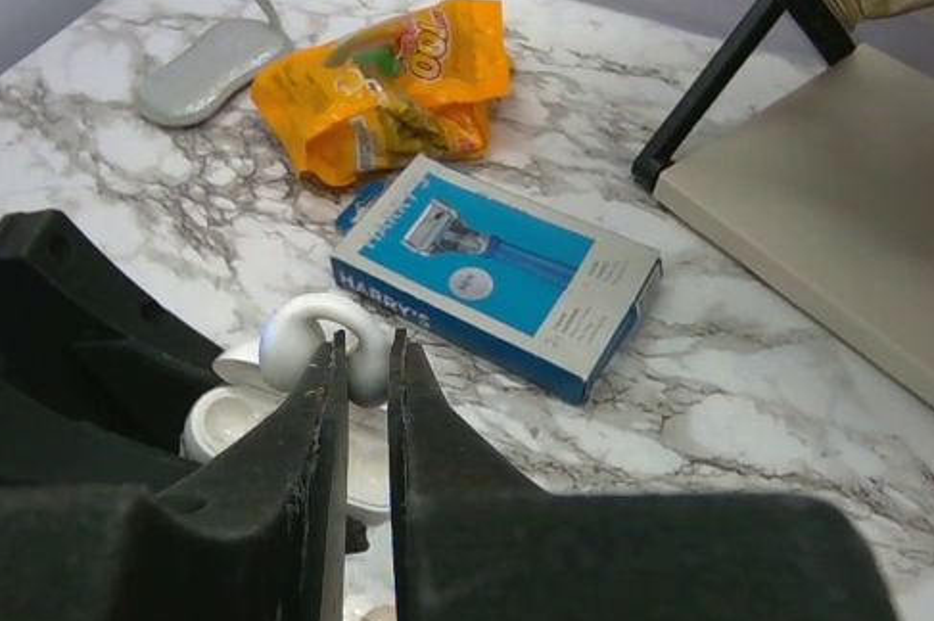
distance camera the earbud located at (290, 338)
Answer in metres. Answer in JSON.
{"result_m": 0.149}
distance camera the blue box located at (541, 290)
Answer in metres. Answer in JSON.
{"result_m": 0.481}
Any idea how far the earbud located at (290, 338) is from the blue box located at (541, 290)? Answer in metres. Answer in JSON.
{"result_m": 0.350}
